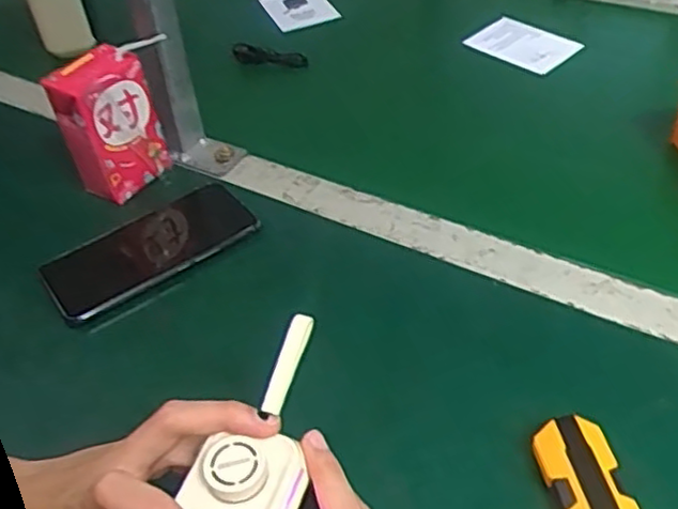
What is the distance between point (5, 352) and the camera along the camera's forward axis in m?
0.51

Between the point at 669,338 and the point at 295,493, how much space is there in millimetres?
279

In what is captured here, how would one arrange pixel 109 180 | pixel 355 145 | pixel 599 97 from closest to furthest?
1. pixel 109 180
2. pixel 599 97
3. pixel 355 145

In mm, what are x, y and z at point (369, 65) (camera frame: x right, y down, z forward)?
(37, -228, 875)

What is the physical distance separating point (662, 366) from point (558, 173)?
1.691 feet

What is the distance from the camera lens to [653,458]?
0.40 m

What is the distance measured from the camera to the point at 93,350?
0.50 metres

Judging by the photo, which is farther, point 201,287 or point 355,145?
point 355,145

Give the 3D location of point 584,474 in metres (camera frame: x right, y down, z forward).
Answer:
(0.127, 0.114, 0.377)

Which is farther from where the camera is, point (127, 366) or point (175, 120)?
point (175, 120)

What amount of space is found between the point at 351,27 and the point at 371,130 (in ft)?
0.53

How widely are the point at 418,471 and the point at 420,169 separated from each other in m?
0.64

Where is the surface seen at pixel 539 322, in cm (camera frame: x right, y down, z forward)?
(13.1, 4.4, 47.5)

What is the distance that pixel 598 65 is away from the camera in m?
0.81

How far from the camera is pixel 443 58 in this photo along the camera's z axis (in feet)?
2.73

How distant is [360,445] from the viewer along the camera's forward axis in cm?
42.3

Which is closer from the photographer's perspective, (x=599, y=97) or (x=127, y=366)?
(x=127, y=366)

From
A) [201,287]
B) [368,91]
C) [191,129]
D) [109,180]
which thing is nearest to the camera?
[201,287]

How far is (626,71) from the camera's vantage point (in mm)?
802

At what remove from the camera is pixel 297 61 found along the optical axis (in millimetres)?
808

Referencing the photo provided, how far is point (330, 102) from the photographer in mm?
948

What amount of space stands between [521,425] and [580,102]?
523 mm

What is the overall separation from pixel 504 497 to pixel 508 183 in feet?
2.12
